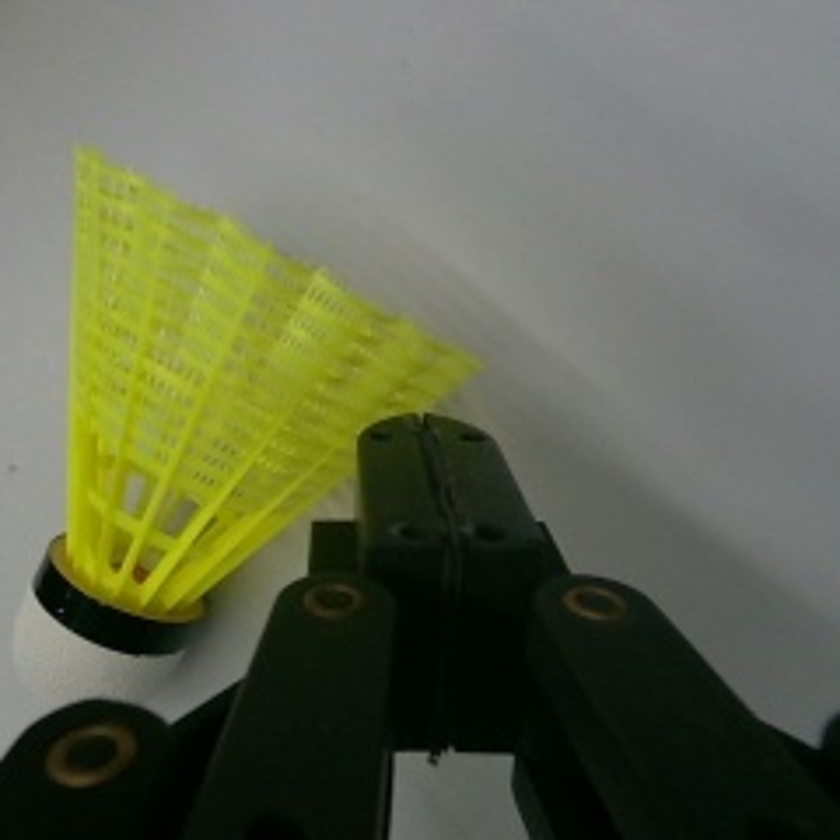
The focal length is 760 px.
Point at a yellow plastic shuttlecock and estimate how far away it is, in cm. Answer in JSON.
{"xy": [236, 362], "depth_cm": 10.7}
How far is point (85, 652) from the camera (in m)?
0.10
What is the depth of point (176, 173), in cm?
16.7
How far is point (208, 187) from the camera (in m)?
0.16
